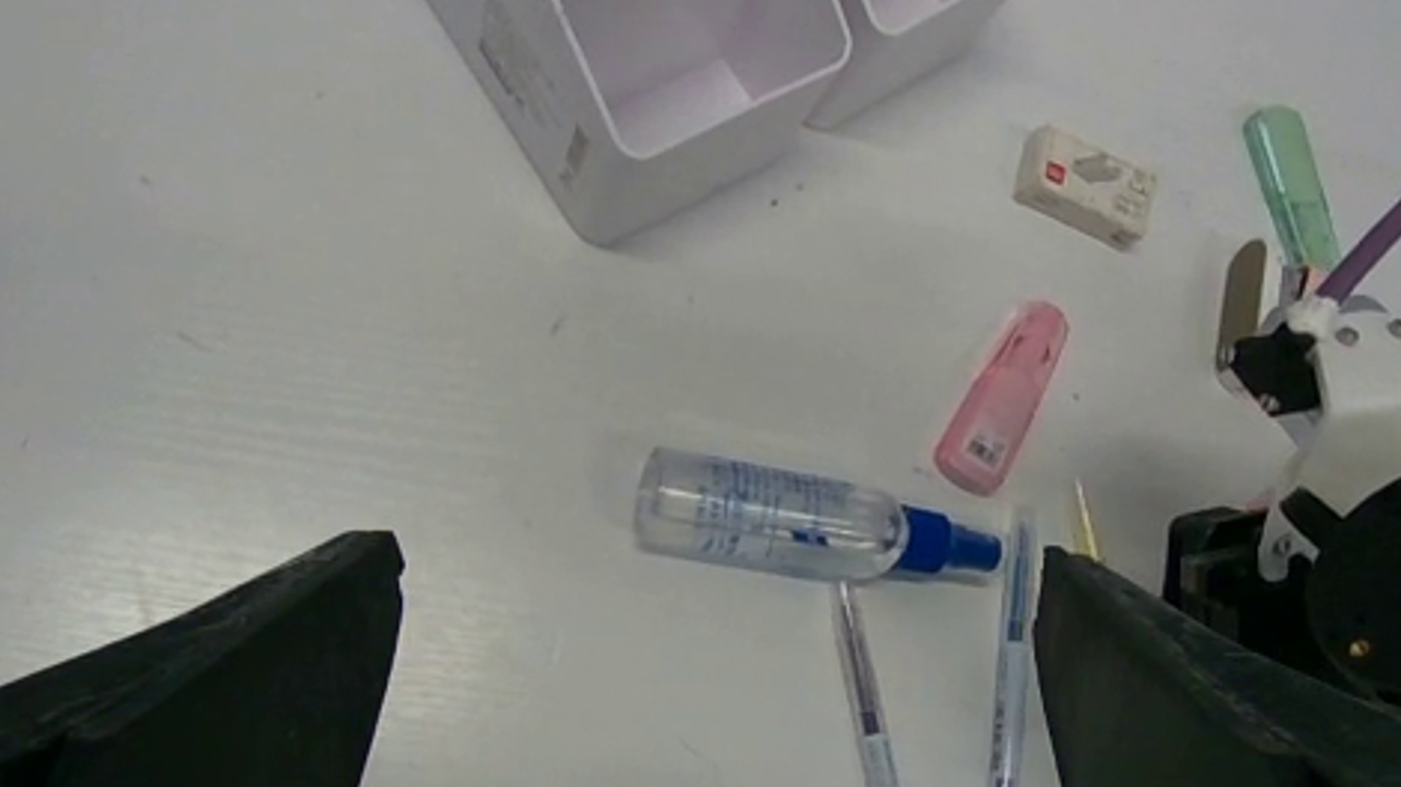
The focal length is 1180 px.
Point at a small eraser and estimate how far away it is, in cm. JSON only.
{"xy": [1071, 180], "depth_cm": 47.3}
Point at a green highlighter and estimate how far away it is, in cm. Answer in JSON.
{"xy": [1277, 129], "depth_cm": 52.4}
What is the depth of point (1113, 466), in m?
0.46
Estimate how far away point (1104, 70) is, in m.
0.52
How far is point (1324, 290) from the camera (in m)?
0.33
